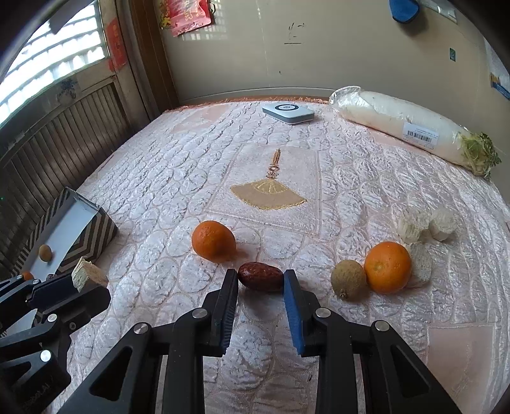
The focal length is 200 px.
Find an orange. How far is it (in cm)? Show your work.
Location: (214, 241)
Opposite edges: (206, 259), (225, 225)
Size in pixels = sqrt((225 - 206)**2 + (259 - 225)**2) = 39 px
Real size ~ 2.6 cm
Depth = focal length * real size / size in pixels = 200 * 2.6 / 39 = 13.3 cm
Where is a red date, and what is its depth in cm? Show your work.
Location: (260, 280)
Opposite edges: (258, 291), (263, 263)
Size in pixels = sqrt((263 - 258)**2 + (291 - 263)**2) = 28 px
Real size ~ 1.8 cm
Depth = focal length * real size / size in pixels = 200 * 1.8 / 28 = 12.9 cm
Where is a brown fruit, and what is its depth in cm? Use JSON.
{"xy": [348, 279], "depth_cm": 10.5}
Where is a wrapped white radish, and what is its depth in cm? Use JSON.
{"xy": [405, 127], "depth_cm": 20.2}
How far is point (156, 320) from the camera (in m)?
0.119
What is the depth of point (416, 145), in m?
0.212
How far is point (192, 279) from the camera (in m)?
0.139
